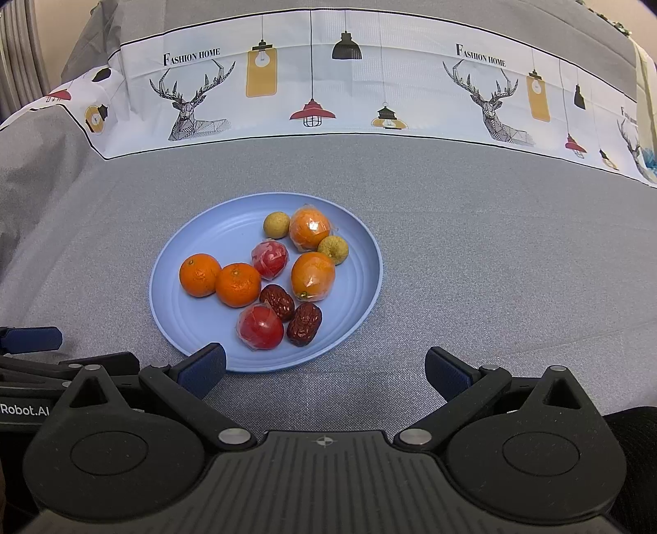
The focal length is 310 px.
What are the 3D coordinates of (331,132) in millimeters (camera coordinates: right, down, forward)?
(8, -244, 484)

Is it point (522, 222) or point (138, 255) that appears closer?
point (138, 255)

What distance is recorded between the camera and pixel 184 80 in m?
0.501

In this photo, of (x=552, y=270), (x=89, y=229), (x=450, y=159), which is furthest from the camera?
(x=450, y=159)

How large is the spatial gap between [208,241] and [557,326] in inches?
14.02

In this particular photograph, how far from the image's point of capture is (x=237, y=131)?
0.491 meters

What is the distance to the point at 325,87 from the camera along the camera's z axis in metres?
0.510

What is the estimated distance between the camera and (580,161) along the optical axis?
0.490m

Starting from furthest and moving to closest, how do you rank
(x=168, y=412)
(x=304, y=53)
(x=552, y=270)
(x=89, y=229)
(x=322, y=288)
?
1. (x=304, y=53)
2. (x=89, y=229)
3. (x=552, y=270)
4. (x=322, y=288)
5. (x=168, y=412)

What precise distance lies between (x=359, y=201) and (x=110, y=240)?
310 millimetres

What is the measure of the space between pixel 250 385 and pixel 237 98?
1.754 ft

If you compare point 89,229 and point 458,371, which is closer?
point 458,371

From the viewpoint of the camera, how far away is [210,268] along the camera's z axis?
0.245 meters

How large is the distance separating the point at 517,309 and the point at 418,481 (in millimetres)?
257

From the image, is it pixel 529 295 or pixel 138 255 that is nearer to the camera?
pixel 529 295

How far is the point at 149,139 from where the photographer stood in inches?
19.46

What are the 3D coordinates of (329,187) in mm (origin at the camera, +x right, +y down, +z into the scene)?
(4, -109, 370)

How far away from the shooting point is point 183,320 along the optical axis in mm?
236

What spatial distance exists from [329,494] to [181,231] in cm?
28.8

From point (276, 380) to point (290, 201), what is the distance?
0.188 meters

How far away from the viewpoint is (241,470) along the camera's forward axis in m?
0.046

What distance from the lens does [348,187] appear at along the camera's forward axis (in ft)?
1.220

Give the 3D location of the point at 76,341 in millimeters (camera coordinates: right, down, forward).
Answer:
(-239, 63, 217)
